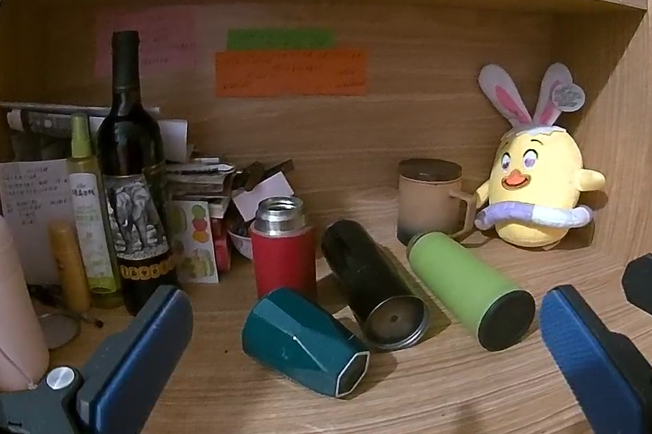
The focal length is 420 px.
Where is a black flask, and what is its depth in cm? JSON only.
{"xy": [374, 283], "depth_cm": 38.4}
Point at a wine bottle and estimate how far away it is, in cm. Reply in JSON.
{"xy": [134, 186], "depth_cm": 35.1}
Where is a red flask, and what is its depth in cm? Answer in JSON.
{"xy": [284, 249], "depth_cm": 37.0}
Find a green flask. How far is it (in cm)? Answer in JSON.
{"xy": [470, 289], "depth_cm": 38.1}
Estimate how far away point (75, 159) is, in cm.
35.9
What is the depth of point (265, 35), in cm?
53.6
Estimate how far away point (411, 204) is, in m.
0.57
